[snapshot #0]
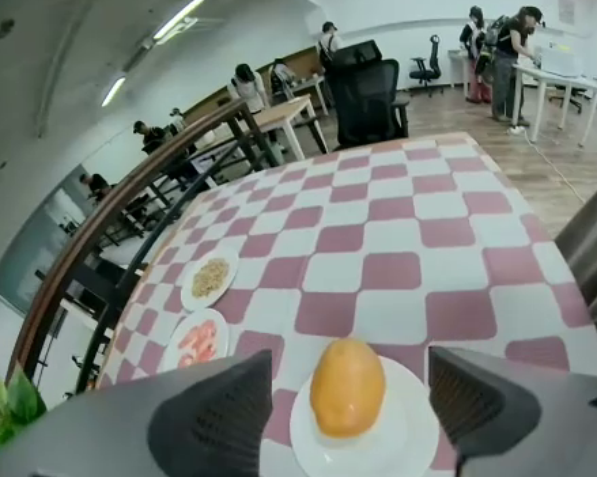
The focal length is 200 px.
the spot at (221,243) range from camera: 513 mm
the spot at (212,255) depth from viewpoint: 476 mm
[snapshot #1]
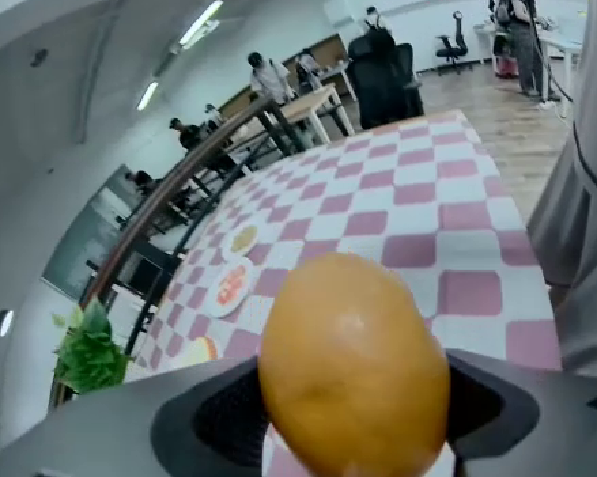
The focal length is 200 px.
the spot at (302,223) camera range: 491 mm
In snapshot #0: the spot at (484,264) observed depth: 203 mm
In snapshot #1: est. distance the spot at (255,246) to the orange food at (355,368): 501 mm
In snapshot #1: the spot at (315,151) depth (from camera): 755 mm
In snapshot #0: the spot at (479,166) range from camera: 324 mm
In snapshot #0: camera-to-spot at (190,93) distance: 4545 mm
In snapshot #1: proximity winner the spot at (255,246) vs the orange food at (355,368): the orange food at (355,368)
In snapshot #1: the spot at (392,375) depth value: 57 mm
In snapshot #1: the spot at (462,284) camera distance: 206 mm
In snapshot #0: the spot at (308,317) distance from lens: 277 mm
